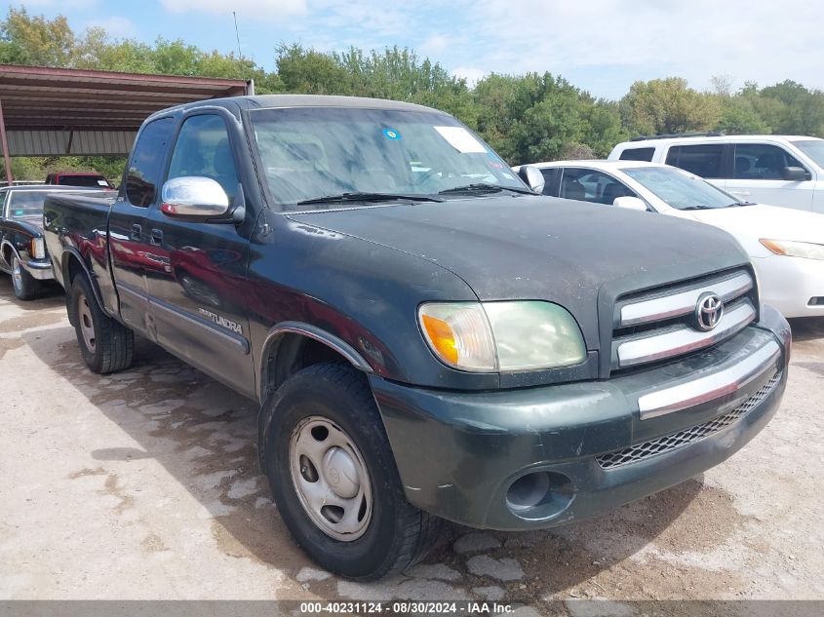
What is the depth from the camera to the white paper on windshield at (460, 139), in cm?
381.6
